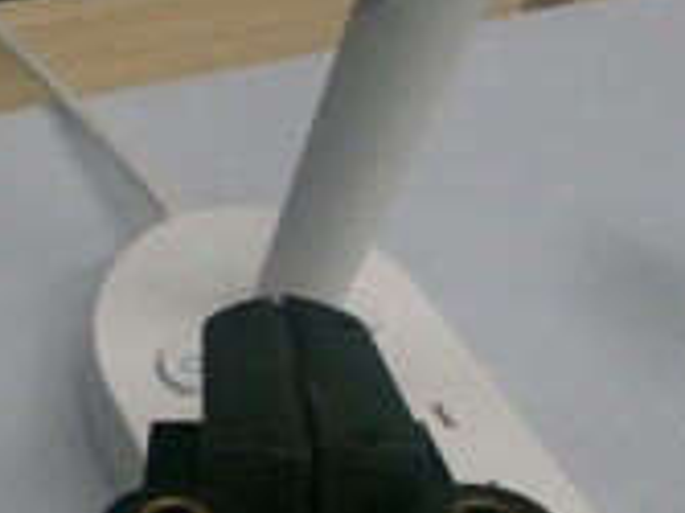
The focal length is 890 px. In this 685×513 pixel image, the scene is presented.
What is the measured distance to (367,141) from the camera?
0.584ft

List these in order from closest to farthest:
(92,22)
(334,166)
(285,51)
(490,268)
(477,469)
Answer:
(334,166), (477,469), (490,268), (92,22), (285,51)

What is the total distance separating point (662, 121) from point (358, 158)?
10.98 inches

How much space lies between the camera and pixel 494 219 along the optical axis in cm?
34.5

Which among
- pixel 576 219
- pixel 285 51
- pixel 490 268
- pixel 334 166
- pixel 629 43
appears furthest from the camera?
pixel 629 43

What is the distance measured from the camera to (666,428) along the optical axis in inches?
11.80

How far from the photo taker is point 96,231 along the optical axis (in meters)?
0.282

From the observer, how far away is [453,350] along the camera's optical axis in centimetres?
25.0

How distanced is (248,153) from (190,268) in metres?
0.097

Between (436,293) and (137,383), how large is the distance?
12.8 cm

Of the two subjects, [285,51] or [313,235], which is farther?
[285,51]

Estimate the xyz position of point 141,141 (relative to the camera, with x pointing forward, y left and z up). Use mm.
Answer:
(318, 73, 41)

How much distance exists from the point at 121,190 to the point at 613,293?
17.8 cm

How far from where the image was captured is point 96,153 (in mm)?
306

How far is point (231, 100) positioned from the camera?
34.7 centimetres

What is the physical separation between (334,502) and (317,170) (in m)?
0.117

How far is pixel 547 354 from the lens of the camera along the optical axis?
0.306 m

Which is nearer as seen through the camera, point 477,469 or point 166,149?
point 477,469

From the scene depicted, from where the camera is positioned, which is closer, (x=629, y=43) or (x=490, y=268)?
(x=490, y=268)

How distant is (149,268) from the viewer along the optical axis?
0.782ft

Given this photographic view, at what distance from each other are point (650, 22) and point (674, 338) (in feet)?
0.693

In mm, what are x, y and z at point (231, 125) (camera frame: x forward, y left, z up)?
(337, 42, 49)

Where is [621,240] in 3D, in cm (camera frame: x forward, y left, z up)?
(35.7, -10.3, 0.5)
